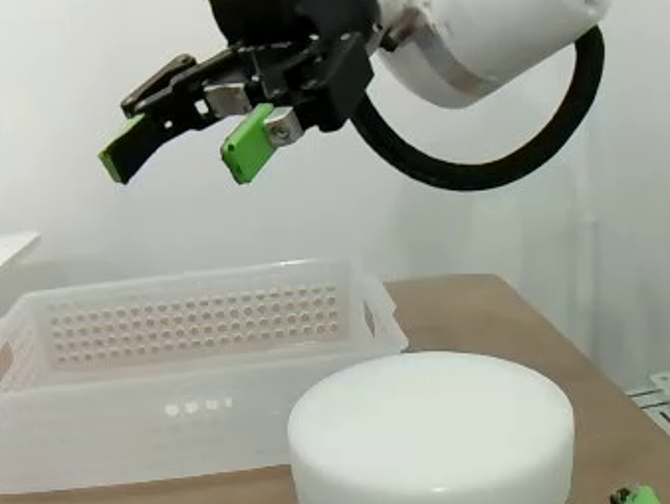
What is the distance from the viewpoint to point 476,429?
0.128 meters

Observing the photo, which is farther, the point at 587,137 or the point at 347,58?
the point at 587,137

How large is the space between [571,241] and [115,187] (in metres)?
0.942

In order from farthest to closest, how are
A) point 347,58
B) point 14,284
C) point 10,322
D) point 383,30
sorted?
point 14,284 > point 10,322 > point 383,30 > point 347,58

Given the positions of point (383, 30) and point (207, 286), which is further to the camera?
point (207, 286)

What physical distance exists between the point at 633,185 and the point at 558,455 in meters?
1.490

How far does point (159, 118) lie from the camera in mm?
416

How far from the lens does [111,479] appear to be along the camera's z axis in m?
0.402

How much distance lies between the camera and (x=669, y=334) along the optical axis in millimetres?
1555

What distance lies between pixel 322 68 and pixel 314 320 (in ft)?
0.923

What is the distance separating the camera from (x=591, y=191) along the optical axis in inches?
57.59

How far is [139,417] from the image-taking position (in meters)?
0.392

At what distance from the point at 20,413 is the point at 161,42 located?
1.031 metres

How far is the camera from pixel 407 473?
11.7 cm

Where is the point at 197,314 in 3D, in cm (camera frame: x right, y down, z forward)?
(-11.4, 5.0, 58.4)

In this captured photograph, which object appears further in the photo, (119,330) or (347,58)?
(119,330)

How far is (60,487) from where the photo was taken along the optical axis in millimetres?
397

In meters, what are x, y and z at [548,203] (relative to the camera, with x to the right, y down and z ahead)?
(0.445, -0.106, 1.462)

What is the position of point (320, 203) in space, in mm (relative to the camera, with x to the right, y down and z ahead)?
(-29, -95, 1393)

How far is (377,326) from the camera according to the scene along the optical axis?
0.490 meters

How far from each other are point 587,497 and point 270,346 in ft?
1.030

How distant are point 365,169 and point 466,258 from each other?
0.281 meters

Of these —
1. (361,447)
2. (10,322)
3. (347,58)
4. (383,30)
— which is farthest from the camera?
(10,322)
